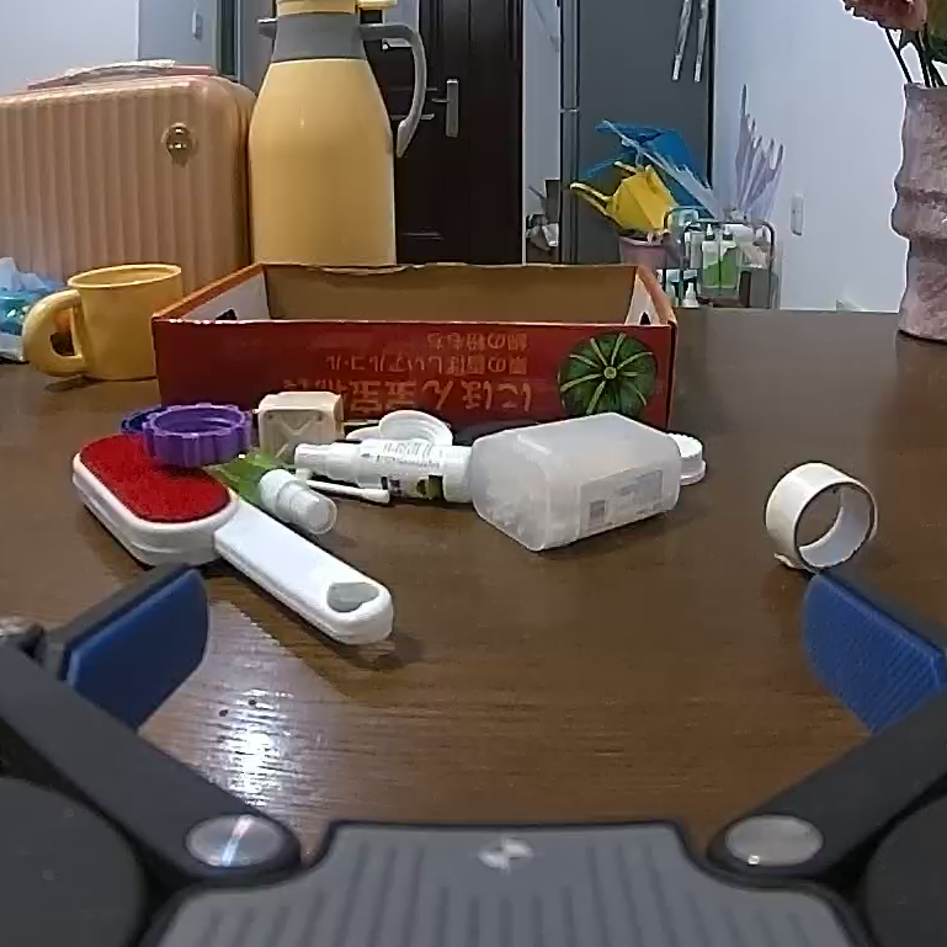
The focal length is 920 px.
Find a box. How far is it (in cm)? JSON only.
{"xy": [530, 342], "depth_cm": 54.3}
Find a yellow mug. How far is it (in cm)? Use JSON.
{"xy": [106, 309], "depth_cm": 65.6}
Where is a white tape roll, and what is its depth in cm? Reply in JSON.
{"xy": [797, 499], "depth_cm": 37.7}
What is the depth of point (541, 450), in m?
0.418
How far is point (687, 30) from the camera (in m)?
3.196
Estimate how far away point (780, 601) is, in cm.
36.3
